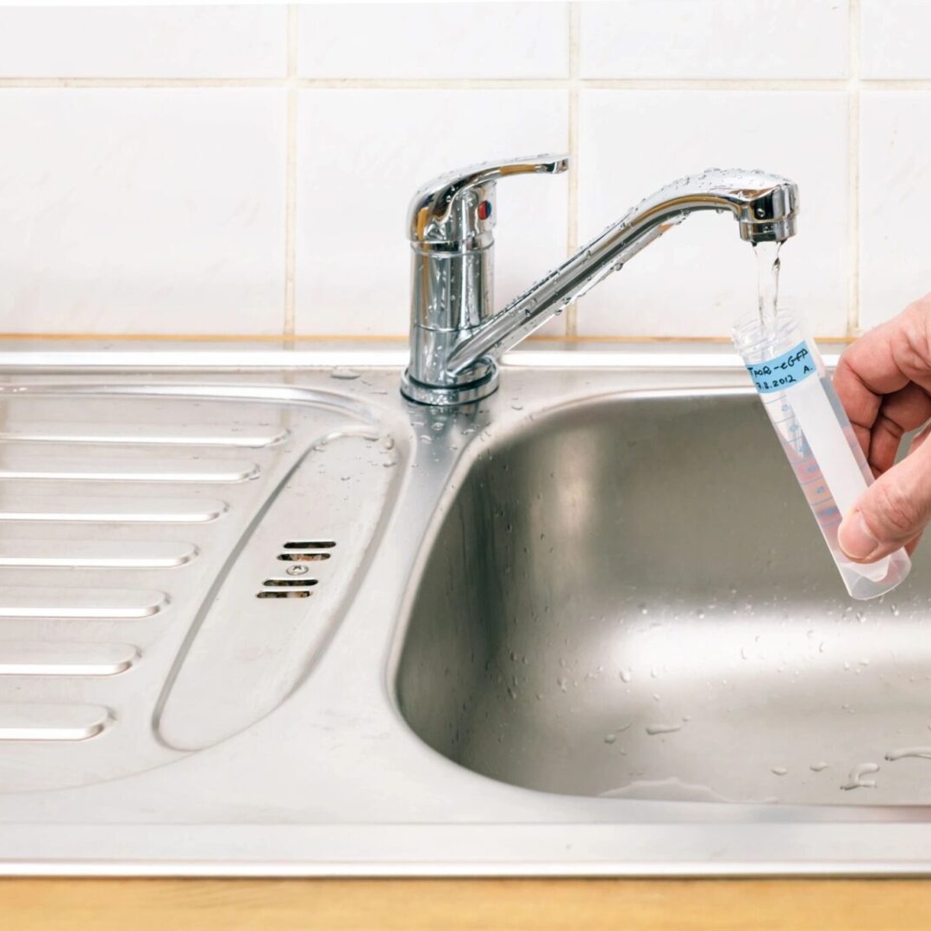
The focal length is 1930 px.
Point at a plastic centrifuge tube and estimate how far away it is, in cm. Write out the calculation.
Position in the image: (816, 440)
Edges: (756, 317), (882, 594)
Size in the image = sqrt((882 - 756)^2 + (594 - 317)^2) = 304 px
True size: about 11.2 cm
Distance from the camera = focal length * true size / size in the image = 1930 * 11.2 / 304 = 71.1 cm
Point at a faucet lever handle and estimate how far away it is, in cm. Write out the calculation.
Position in the image: (459, 182)
Edges: (406, 230), (561, 153)
Size in the image = sqrt((561 - 406)^2 + (230 - 153)^2) = 173 px
True size: about 7.8 cm
Distance from the camera = focal length * true size / size in the image = 1930 * 7.8 / 173 = 87.0 cm
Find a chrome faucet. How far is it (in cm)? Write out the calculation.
Position in the image: (467, 265)
Edges: (413, 312), (784, 179)
Size in the image = sqrt((784 - 413)^2 + (312 - 179)^2) = 394 px
True size: about 17.9 cm
Distance from the camera = focal length * true size / size in the image = 1930 * 17.9 / 394 = 87.7 cm
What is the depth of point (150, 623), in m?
0.726
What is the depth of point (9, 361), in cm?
96.7
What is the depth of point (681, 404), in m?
0.922
